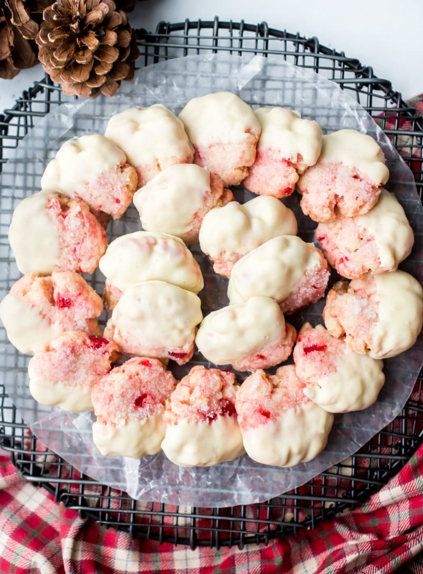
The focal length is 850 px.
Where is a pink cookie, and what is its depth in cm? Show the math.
Pixel: (281, 274)
Opposite edges: (229, 280), (328, 268)
Apparent span = sqrt((328 - 229)^2 + (280 - 268)^2) = 100 px
Real span ≈ 4.9 cm
Depth = focal length * real span / apparent span = 850 * 4.9 / 100 = 41.6 cm
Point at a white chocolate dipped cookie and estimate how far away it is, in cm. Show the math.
Pixel: (148, 264)
Opposite edges: (99, 266), (195, 261)
Apparent span = sqrt((195 - 99)^2 + (266 - 261)^2) = 96 px
Real span ≈ 4.8 cm
Depth = focal length * real span / apparent span = 850 * 4.8 / 96 = 42.5 cm
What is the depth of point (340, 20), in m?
0.489
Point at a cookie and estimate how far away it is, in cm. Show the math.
Pixel: (247, 335)
Opposite edges: (195, 339), (295, 331)
Apparent span = sqrt((295 - 195)^2 + (339 - 331)^2) = 100 px
Real span ≈ 5.0 cm
Depth = focal length * real span / apparent span = 850 * 5.0 / 100 = 42.5 cm
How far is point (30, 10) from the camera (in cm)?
44.2
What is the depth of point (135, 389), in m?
0.432
